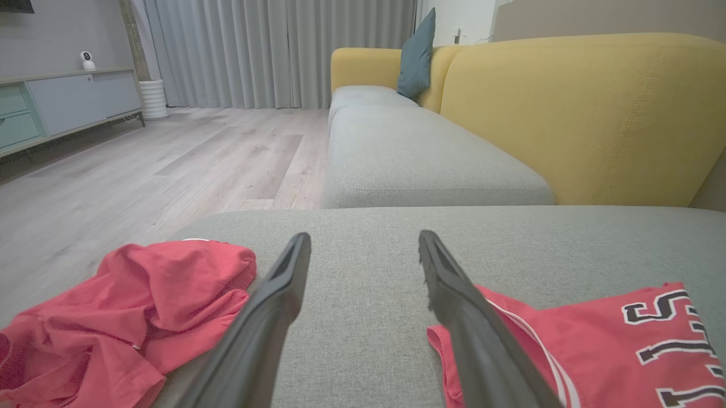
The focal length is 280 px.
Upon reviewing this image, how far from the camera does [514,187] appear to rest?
0.650 m

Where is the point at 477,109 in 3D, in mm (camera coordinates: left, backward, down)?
(-470, -1129, -440)

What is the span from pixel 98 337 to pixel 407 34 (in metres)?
3.887

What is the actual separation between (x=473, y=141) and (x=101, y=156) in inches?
88.47

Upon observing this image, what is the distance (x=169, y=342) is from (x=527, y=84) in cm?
102.8

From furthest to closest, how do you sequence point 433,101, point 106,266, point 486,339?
point 433,101
point 106,266
point 486,339

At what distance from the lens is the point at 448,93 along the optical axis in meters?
1.438

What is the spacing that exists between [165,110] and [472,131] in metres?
3.109

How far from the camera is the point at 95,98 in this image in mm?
1910

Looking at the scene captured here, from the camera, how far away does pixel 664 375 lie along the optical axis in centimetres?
16.5

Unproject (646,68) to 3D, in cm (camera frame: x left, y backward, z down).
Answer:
(-55.9, -51.3, -29.2)

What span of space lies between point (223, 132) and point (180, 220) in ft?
5.043

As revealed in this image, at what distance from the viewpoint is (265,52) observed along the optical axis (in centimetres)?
322.3

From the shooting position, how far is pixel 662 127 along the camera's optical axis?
530 millimetres

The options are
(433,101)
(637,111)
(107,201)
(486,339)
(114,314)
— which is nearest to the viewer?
(486,339)

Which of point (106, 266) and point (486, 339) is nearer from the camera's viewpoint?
point (486, 339)

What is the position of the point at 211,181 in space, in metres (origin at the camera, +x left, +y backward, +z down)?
(0.796, -1.444, -0.184)

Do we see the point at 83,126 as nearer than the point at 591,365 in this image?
No

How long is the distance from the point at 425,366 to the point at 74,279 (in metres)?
1.091

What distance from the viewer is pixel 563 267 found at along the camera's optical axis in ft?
1.029

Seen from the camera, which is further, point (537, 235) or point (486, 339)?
point (537, 235)

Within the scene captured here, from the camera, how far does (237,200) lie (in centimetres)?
126.8

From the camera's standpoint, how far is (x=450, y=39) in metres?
2.165
